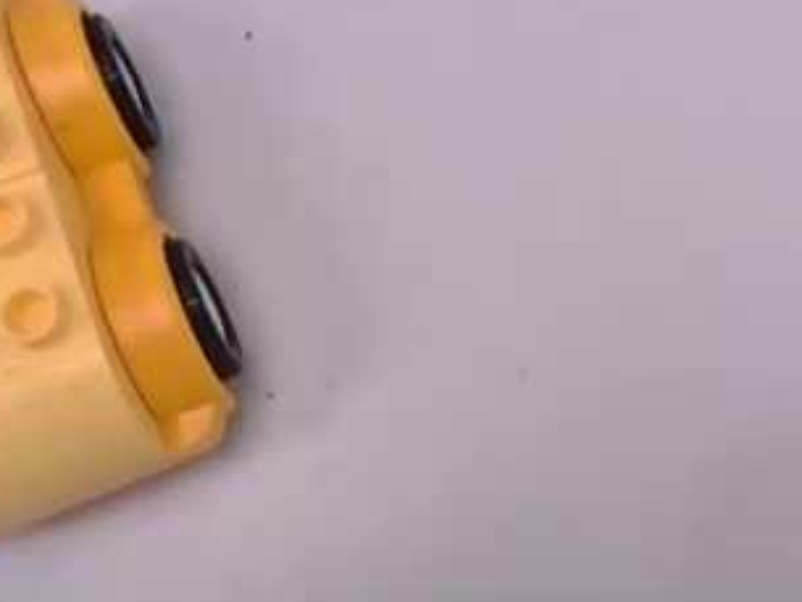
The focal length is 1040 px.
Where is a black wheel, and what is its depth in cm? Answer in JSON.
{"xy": [122, 80], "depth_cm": 18.3}
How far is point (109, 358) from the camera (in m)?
0.156
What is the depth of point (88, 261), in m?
0.164
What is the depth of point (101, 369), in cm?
15.5
